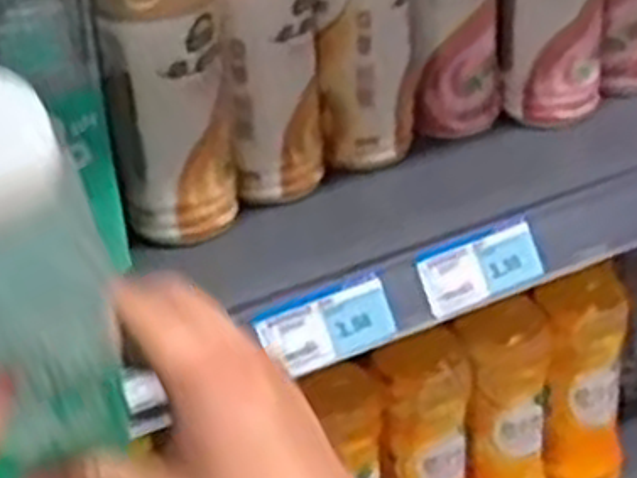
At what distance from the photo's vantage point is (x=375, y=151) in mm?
751

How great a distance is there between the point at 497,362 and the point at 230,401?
414mm

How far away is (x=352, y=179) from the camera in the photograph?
2.454 feet

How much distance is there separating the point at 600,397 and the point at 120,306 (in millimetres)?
507

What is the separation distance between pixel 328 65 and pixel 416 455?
25.8 cm

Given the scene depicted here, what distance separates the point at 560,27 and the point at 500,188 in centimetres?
10.9

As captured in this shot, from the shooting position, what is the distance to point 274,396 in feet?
1.35

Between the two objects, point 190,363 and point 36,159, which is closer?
point 36,159

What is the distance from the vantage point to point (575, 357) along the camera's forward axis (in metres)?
0.82

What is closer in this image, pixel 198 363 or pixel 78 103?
pixel 198 363

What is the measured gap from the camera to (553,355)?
31.92 inches

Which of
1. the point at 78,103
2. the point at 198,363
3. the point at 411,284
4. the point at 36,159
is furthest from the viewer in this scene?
the point at 411,284

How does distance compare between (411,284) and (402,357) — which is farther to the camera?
(402,357)

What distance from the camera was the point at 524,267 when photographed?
0.69 m

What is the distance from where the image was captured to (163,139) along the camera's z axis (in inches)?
25.56

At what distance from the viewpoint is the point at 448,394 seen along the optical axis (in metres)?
0.75

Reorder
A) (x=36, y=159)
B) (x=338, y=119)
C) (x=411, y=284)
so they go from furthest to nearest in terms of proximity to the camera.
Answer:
(x=338, y=119)
(x=411, y=284)
(x=36, y=159)

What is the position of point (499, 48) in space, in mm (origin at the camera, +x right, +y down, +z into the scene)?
(119, -126, 787)

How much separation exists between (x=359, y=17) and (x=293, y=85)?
0.194 ft

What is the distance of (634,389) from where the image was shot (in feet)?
3.42

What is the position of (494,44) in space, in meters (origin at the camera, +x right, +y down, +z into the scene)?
(0.115, -0.128, 0.782)

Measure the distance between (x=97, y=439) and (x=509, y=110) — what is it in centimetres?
47.8

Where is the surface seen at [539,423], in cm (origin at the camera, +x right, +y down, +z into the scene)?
(15.3, 12.8, 82.1)
